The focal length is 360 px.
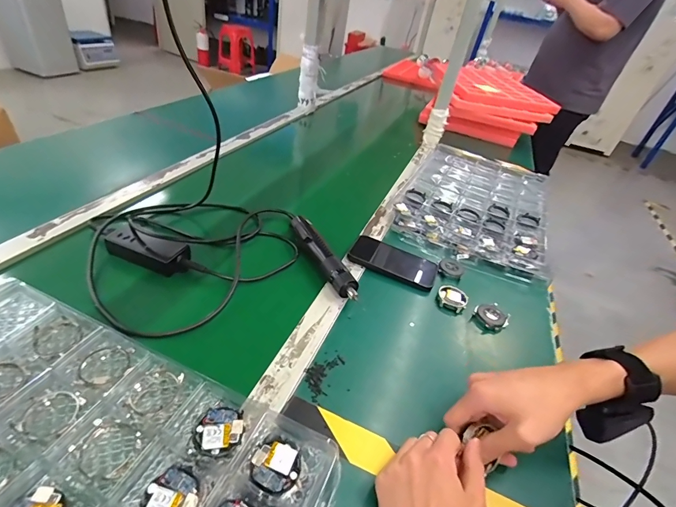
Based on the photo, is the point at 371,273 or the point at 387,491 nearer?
the point at 387,491

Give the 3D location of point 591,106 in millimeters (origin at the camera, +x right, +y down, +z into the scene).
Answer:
(1133, -660, 1658)

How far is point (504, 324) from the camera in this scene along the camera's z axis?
533 millimetres

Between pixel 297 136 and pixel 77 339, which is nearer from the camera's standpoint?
pixel 77 339

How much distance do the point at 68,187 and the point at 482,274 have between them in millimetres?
1193

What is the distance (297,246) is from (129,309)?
0.272 m

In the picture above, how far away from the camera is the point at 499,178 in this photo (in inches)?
36.42

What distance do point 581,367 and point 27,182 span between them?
1336 millimetres

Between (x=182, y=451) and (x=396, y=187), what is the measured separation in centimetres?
70.7

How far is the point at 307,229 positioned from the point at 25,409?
0.417 metres

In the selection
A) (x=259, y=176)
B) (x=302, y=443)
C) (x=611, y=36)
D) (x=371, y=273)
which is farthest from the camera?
(x=611, y=36)

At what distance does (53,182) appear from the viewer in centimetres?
104.9

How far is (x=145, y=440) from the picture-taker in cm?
31.4

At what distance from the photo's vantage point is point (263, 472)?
11.76 inches

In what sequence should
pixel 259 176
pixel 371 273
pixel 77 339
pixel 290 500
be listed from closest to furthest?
1. pixel 290 500
2. pixel 77 339
3. pixel 371 273
4. pixel 259 176

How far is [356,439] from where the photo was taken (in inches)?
14.60

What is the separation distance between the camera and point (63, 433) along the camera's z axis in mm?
308

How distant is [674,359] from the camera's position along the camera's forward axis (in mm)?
377

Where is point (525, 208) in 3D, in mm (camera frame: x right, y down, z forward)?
(419, -101, 823)

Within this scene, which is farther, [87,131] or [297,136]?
[297,136]

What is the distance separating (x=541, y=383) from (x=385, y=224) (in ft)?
1.350

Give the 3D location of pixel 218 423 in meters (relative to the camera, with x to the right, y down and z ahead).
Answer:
(-0.111, 0.158, 0.327)

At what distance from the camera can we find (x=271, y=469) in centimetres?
30.1
